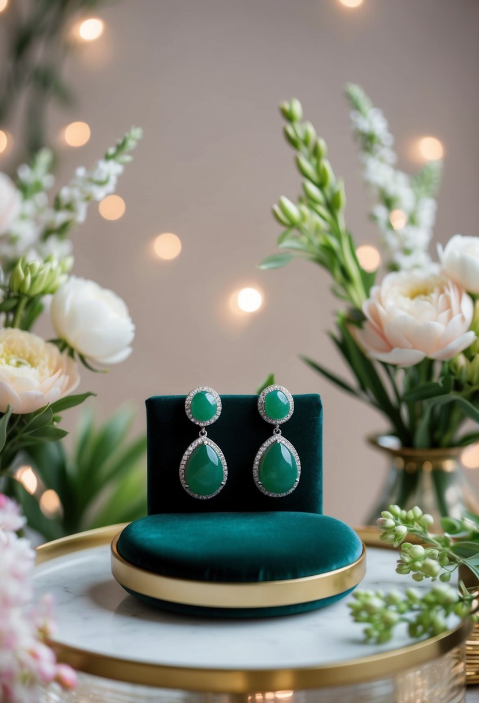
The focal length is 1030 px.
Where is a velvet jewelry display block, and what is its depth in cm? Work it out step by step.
Pixel: (236, 451)
Edge pixels: (147, 454), (322, 454)
Span in the image = 322 - 147 = 175 px
Actual span: about 8.1 cm
Depth = focal length * actual span / span in the image = 1030 * 8.1 / 175 = 47.7 cm
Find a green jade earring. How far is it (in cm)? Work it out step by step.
Pixel: (277, 448)
Edge pixels: (275, 385), (277, 496)
Span in the image = sqrt((277 - 275)^2 + (496 - 385)^2) = 111 px
Actual span: about 5.1 cm
Depth = focal length * actual span / span in the image = 1030 * 5.1 / 111 = 47.3 cm
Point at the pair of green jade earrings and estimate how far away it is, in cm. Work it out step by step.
Pixel: (267, 458)
Edge pixels: (185, 451), (292, 446)
Span in the image = sqrt((292 - 185)^2 + (451 - 446)^2) = 107 px
Actual span: about 4.9 cm
Depth = focal length * actual span / span in the image = 1030 * 4.9 / 107 = 47.2 cm
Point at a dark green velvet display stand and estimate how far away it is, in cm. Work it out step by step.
Pixel: (237, 508)
Edge pixels: (149, 470), (355, 559)
Span in the image = sqrt((355 - 149)^2 + (559 - 470)^2) = 224 px
Actual span: about 9.9 cm
Depth = focal length * actual span / span in the image = 1030 * 9.9 / 224 = 45.5 cm
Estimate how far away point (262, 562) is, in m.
0.413
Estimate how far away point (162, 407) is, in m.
0.474
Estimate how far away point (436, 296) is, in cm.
52.8
